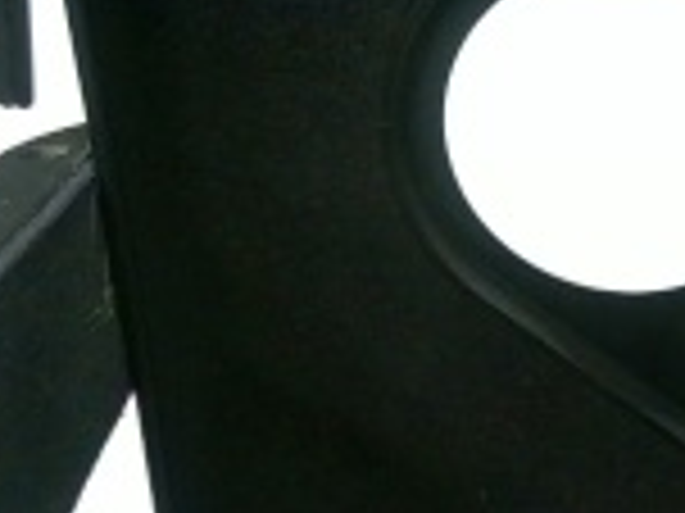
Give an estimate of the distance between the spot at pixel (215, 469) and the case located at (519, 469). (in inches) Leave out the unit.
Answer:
1.0
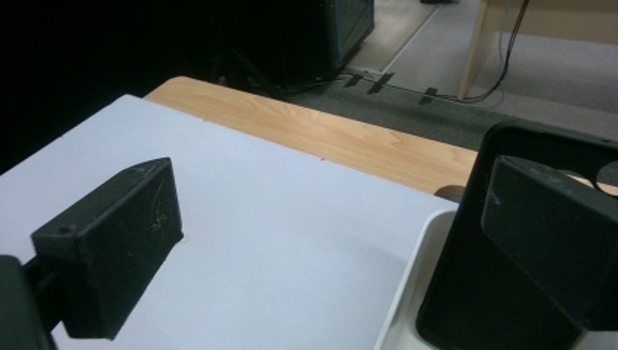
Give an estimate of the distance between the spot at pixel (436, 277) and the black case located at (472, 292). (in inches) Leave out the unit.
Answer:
0.9
